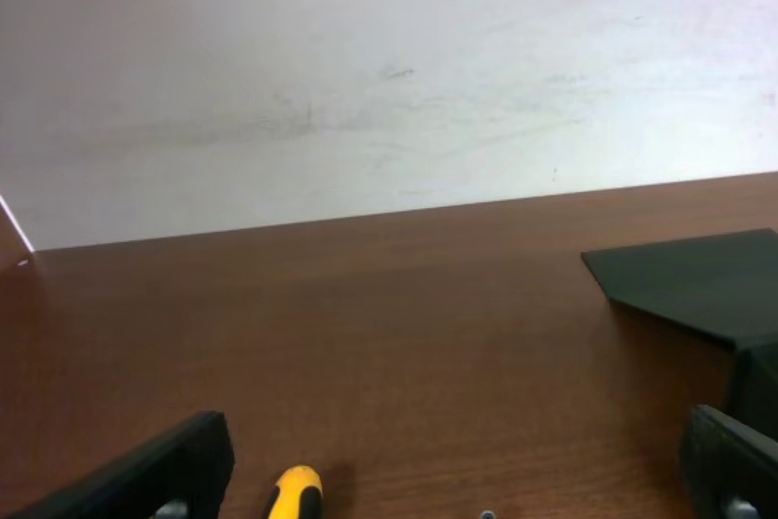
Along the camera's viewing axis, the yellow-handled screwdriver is 24 cm out.
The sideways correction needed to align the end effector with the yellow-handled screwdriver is 8 cm to the left.
